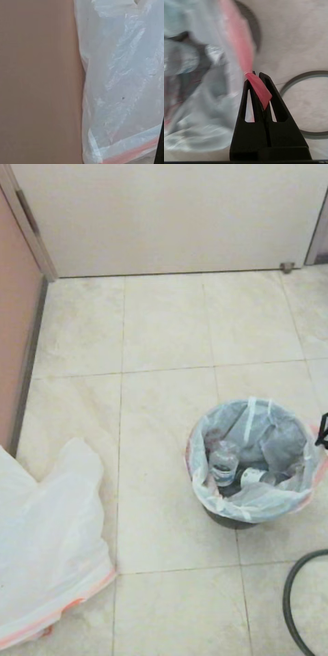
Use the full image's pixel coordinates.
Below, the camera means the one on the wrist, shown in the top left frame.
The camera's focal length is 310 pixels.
<question>Can you tell if the spot at pixel (10, 1) is more than 40 inches away from the camera? Reply YES or NO.</question>
<answer>NO</answer>
<question>What distance is the new bag at (144, 69) from the camera at?</question>
<answer>around 22.7 inches</answer>
<question>Find the depth of the spot at pixel (100, 71).</question>
<answer>around 23.1 inches</answer>
